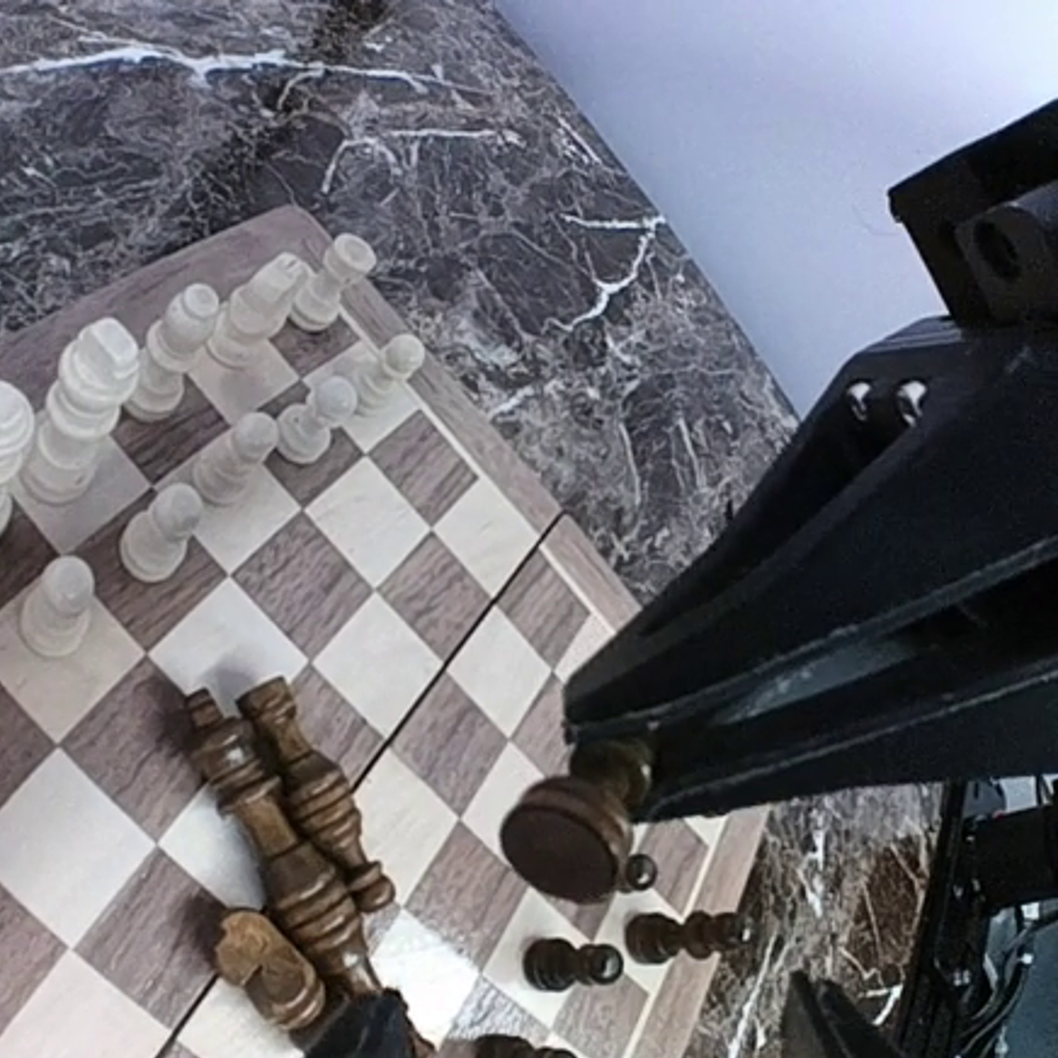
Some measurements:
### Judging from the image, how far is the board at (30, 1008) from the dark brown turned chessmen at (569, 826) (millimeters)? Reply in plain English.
Best guess: 125mm.

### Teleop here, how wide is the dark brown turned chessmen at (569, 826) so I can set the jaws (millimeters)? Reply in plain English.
Maybe 13mm.

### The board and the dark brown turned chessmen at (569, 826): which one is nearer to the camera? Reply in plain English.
Going with the dark brown turned chessmen.

